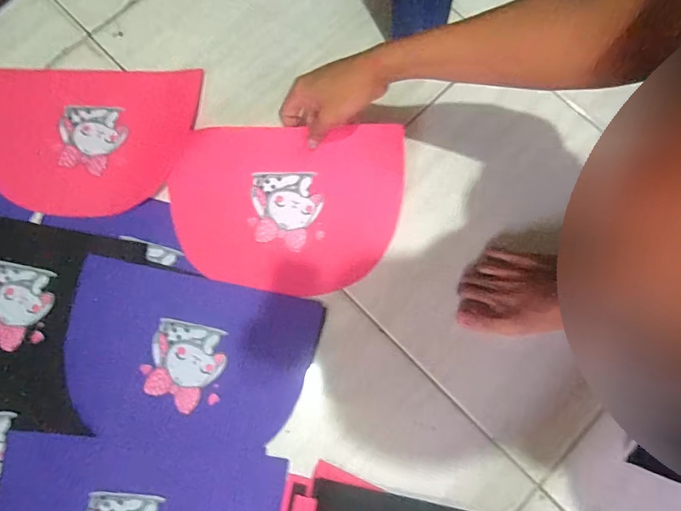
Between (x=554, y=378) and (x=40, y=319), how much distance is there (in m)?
0.601

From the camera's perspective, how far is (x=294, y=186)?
1.756ft

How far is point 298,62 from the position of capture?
1.972 ft

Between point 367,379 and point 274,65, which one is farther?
point 274,65

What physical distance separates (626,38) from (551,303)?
0.897ft

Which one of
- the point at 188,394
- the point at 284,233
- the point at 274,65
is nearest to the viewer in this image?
the point at 188,394

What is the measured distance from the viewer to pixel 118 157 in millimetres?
542

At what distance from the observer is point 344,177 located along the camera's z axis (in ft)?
1.756

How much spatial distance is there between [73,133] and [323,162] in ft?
1.078

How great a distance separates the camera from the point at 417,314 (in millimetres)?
538

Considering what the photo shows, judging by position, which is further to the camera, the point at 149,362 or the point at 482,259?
the point at 482,259

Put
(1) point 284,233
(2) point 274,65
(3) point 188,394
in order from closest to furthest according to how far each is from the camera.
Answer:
(3) point 188,394 → (1) point 284,233 → (2) point 274,65

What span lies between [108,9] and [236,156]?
31.9cm

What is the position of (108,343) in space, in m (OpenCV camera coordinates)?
(-0.271, 0.103, 0.493)

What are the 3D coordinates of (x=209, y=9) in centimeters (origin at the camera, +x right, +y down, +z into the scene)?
(-18.3, -34.4, 60.2)

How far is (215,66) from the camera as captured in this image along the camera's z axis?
58.3 cm

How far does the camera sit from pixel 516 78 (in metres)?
0.404

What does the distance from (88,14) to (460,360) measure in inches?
26.77

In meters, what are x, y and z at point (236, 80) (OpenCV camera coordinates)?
(-0.141, -0.235, 0.582)

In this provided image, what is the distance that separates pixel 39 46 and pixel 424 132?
546 mm

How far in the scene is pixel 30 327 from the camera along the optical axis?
0.491 metres

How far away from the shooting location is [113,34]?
1.917 feet

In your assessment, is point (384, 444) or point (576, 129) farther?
point (576, 129)
